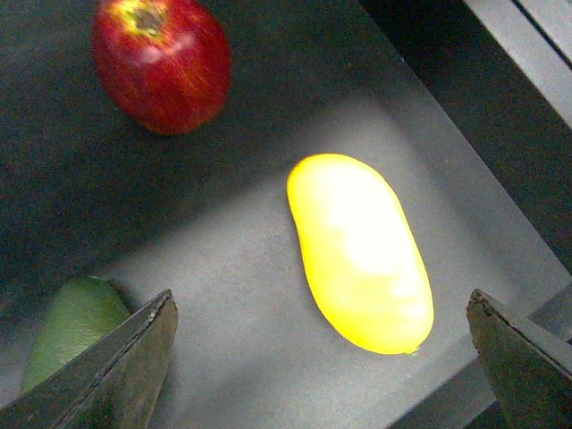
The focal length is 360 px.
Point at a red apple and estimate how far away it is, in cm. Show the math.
Location: (162, 51)
Edges: (96, 67), (230, 67)
Span in the image = 230 - 96 = 134 px
Actual span ~ 6.7 cm
Distance from the camera = focal length * actual span / span in the image = 360 * 6.7 / 134 = 18.0 cm
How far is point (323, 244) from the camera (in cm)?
18.5
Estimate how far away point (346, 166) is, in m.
0.19
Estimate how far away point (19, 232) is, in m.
0.21
